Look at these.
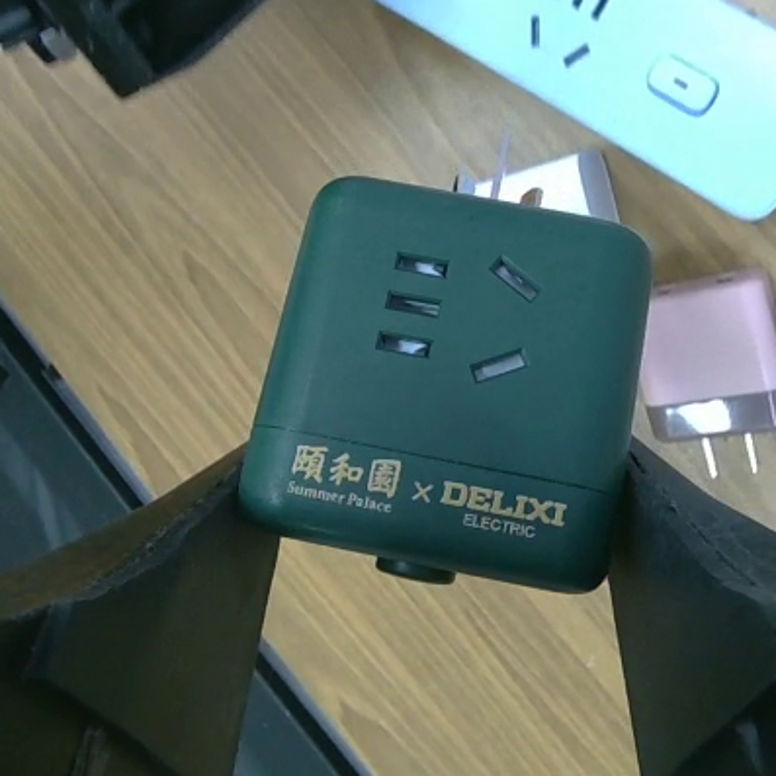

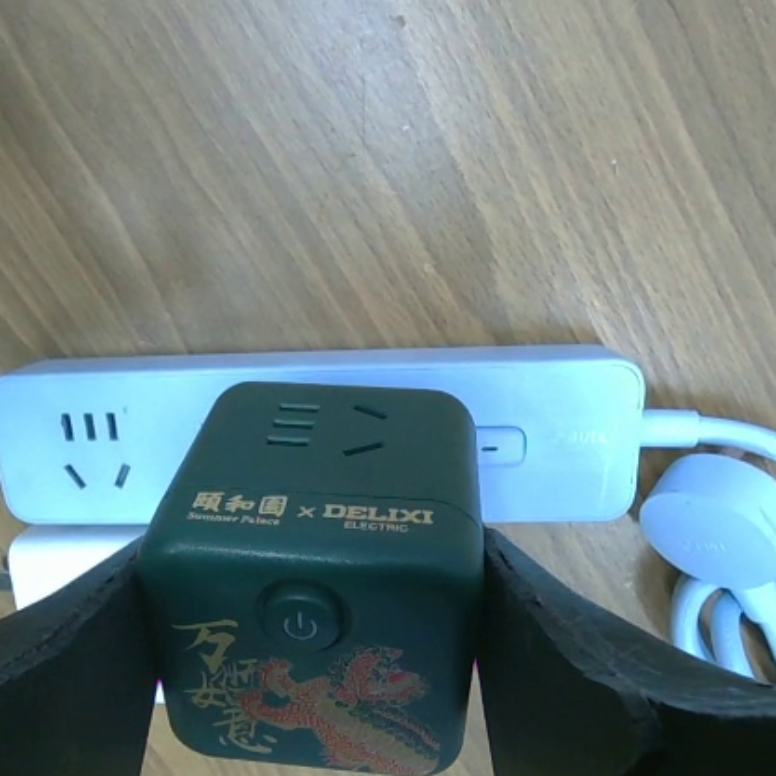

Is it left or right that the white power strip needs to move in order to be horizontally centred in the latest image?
right

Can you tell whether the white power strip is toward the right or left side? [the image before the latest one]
right

